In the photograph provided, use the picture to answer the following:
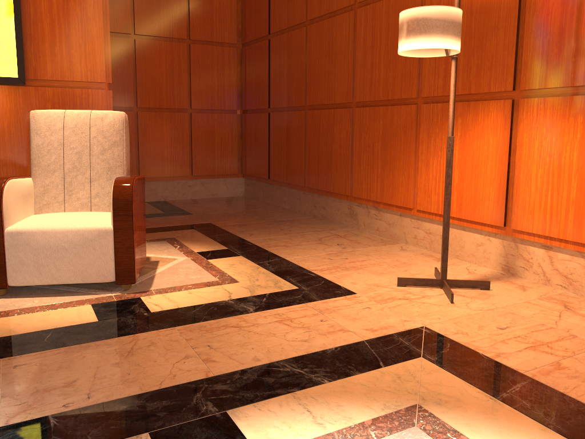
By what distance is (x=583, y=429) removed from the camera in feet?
4.86

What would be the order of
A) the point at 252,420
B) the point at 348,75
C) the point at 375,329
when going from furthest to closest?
1. the point at 348,75
2. the point at 375,329
3. the point at 252,420

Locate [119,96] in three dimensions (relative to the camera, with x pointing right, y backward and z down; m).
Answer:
(-1.92, -5.63, -1.14)

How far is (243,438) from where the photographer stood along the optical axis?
1.42 meters

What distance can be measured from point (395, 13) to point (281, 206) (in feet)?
8.43

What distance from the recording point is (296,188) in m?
5.27

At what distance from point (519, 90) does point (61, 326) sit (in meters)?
2.68

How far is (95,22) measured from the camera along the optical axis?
11.2 feet

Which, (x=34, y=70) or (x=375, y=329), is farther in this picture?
(x=34, y=70)

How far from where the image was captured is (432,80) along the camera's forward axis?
3.47 meters

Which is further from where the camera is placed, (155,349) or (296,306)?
(296,306)

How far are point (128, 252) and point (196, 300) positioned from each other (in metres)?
0.46

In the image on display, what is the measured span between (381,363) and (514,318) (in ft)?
2.77

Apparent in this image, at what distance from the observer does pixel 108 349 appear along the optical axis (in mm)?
1987

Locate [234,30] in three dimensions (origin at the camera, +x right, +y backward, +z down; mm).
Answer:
(-707, -6173, -2063)

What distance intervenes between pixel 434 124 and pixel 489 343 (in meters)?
1.79

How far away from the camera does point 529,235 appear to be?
2.90m

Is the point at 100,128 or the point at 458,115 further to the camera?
the point at 458,115

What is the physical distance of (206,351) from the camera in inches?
77.9

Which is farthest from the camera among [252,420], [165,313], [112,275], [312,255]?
[312,255]

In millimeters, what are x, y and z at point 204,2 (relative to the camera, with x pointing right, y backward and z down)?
(-1038, -5954, -2318)

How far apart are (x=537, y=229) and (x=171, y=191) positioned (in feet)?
14.2

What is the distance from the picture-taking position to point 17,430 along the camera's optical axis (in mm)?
1454
